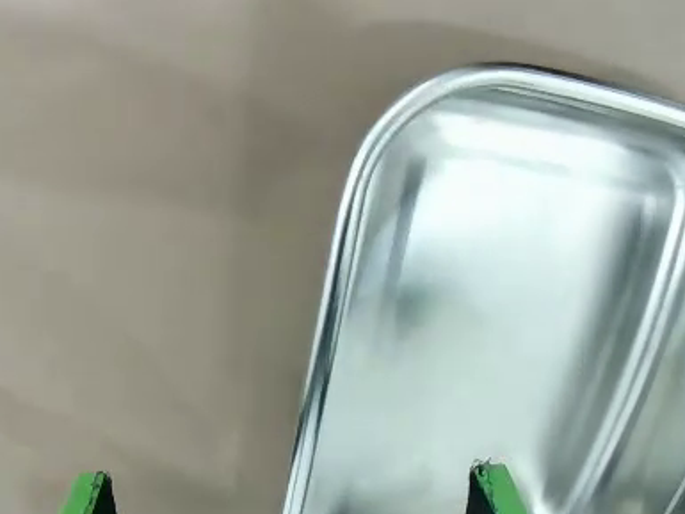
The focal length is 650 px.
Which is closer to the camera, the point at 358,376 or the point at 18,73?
the point at 18,73

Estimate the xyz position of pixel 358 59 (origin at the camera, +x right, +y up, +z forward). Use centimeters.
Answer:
(0.5, 5.0, 15.8)

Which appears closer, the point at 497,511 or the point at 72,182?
the point at 497,511

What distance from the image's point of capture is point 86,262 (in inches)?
6.69

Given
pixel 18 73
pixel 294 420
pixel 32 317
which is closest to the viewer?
pixel 18 73

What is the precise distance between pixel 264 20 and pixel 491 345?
11.3cm

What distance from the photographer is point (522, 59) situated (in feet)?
0.529

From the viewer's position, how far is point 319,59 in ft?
0.516

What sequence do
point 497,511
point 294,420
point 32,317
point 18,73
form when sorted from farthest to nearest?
1. point 294,420
2. point 32,317
3. point 18,73
4. point 497,511

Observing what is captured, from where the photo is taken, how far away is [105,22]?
14.8 cm

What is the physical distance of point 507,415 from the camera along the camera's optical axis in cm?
20.0

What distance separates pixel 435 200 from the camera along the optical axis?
0.172 meters

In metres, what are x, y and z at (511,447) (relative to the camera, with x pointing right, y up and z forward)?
(0.058, -0.062, 0.205)

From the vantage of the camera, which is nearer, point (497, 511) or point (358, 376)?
point (497, 511)

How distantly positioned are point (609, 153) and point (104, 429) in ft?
0.572

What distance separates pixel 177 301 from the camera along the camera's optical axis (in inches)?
6.94

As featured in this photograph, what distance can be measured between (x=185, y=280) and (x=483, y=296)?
8.5 centimetres

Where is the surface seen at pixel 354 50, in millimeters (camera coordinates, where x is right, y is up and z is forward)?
(4, 52, 157)

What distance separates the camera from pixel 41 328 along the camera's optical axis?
175 millimetres

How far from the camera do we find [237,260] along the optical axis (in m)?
0.174

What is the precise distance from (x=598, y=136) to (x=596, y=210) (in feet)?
0.072

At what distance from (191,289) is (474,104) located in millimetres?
91

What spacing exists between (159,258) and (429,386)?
0.292ft
